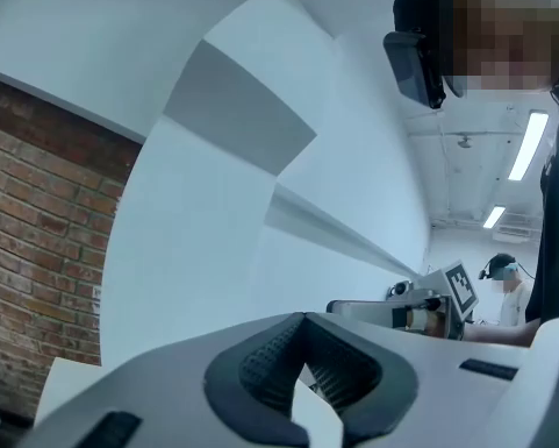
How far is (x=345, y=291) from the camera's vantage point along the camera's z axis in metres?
1.291

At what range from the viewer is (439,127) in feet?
4.937

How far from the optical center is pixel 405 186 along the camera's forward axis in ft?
5.699

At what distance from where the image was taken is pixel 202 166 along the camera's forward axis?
47.3cm

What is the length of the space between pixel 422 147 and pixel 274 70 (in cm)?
265.4

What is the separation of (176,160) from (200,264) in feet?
0.965

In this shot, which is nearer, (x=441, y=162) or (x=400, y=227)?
(x=400, y=227)

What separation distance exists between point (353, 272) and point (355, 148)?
96.9 cm

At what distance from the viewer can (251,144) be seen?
50.8 cm

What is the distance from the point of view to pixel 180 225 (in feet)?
1.488

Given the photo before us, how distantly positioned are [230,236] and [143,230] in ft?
0.792

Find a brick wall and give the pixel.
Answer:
(12, 247)

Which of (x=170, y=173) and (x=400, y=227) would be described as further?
(x=400, y=227)

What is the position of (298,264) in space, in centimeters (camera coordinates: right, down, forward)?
(10.0, 22.4, 94.5)

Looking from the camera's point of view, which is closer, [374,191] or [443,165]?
[374,191]

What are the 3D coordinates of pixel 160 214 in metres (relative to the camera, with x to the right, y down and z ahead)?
(-0.308, -0.026, 0.423)

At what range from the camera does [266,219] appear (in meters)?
0.805

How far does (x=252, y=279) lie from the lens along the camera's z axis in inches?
30.84
